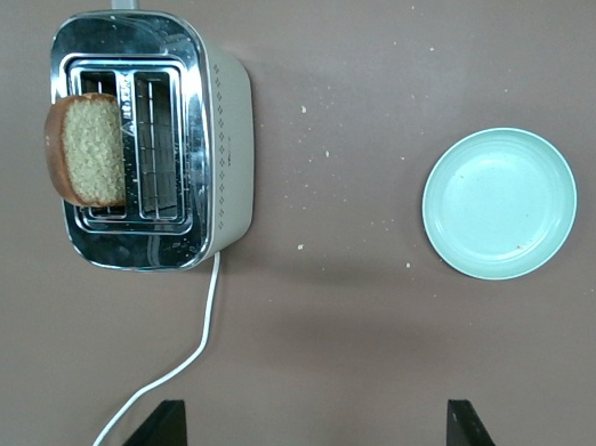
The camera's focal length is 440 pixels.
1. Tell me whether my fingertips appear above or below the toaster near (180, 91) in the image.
In the image, the fingertips are below the toaster near (180, 91).
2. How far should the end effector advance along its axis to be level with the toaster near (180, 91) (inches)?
The toaster near (180, 91): 10.4 in.
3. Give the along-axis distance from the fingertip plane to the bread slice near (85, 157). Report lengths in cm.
24.8 cm.
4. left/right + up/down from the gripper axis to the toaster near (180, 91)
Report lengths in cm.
Move 14.5 cm to the left and 18.1 cm up.
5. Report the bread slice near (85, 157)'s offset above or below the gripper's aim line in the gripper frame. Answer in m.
The gripper should go 0.118 m up.
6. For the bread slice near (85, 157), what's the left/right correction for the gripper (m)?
0.229 m to the left, approximately.
